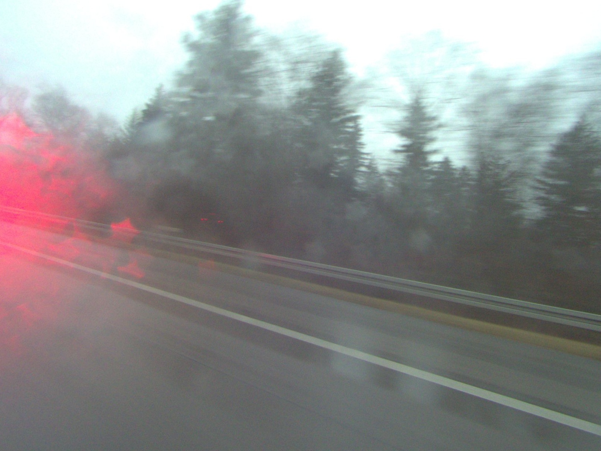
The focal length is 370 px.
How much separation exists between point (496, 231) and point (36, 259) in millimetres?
14682

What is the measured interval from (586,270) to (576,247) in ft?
3.85

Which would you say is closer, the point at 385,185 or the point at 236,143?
the point at 236,143

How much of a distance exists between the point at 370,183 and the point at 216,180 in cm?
2811

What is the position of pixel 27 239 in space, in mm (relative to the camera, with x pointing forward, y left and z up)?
(8809, 6251, -305)

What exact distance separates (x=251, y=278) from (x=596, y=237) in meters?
12.5

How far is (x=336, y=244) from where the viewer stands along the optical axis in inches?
1638

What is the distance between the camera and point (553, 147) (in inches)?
55.0

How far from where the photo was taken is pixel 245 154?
18.8 metres

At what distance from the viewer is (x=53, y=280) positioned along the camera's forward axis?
690 cm

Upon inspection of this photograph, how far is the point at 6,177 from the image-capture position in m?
8.47

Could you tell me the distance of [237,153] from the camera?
62.0ft

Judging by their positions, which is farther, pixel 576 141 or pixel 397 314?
pixel 397 314

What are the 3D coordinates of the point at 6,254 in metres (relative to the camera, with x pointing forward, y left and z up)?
(8.52, 6.52, -0.61)

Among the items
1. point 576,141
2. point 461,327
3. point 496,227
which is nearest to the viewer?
point 576,141

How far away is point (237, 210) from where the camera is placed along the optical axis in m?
19.7

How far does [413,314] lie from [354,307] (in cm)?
141

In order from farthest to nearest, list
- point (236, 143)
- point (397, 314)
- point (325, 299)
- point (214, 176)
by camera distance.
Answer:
point (214, 176), point (236, 143), point (325, 299), point (397, 314)

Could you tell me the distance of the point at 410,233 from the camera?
3790cm

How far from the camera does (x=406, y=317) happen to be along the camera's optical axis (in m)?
8.41

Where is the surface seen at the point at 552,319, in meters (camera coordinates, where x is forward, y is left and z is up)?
(7.27, -5.13, -1.83)

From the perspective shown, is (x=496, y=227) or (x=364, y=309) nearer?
(x=364, y=309)

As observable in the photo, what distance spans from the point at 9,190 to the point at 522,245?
55.4ft
